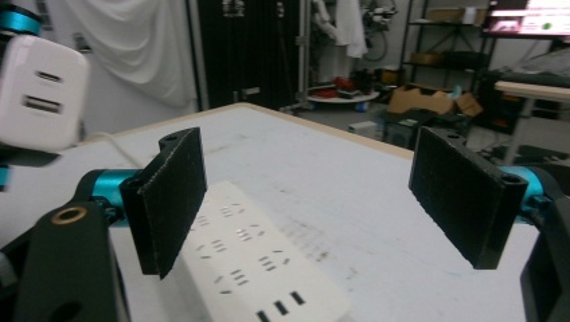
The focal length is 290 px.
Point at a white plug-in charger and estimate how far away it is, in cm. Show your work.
Position in the image: (45, 67)
Endpoints: (32, 149), (50, 42)
Size in pixels = sqrt((50 - 32)^2 + (149 - 42)^2) = 109 px
Real size: about 4.8 cm
Depth = focal length * real size / size in pixels = 290 * 4.8 / 109 = 12.8 cm
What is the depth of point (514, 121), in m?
2.287
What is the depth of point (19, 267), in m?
0.064
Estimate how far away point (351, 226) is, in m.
0.328
